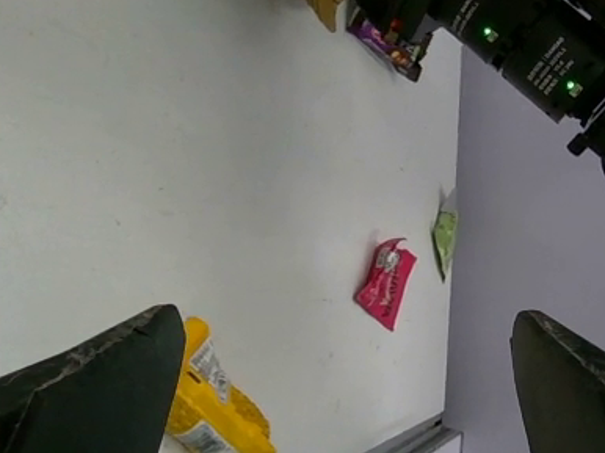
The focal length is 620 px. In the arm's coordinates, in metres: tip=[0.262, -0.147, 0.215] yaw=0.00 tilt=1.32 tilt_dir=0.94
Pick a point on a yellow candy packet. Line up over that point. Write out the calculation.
Yellow candy packet: pixel (215, 422)
Going straight down, the gripper lands: left of the image
Offset right in the image ≈ 0.166 m
Offset up in the image ≈ -0.082 m
Image right, in the arm's axes = (cos(yaw), sin(yaw)) = (cos(0.00), sin(0.00)) = (1.000, 0.000)
Image up, in the arm's axes = (-sin(yaw), cos(yaw)) = (0.000, 1.000)
Move = offset right × image right + offset up × image up = 0.166 × (1.000, 0.000) + (-0.082) × (0.000, 1.000) = (0.166, -0.082) m
New position = tip + move = (0.262, -0.147) + (0.166, -0.082) = (0.428, -0.229) m
Length of the move = √(0.166² + (-0.082)²) = 0.185 m
Already lined up (within 0.02 m)? 0.185 ≥ 0.02, so no
